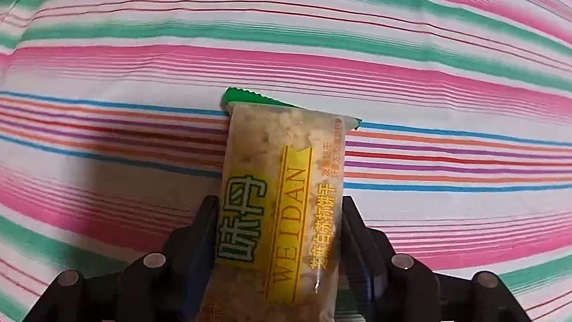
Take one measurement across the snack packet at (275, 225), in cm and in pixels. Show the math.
Real span ≈ 4.4 cm
Opposite edges: (218, 215), (337, 236)
Span in the image = sqrt((337 - 218)^2 + (236 - 215)^2) = 121 px
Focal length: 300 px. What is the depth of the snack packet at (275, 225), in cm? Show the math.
Depth = focal length * real span / span in the image = 300 * 4.4 / 121 = 10.9 cm
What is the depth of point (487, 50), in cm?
16.1
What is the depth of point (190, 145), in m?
0.13
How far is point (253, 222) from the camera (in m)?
0.10
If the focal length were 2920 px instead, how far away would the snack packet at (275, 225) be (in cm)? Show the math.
Depth = focal length * real span / span in the image = 2920 * 4.4 / 121 = 106.2 cm
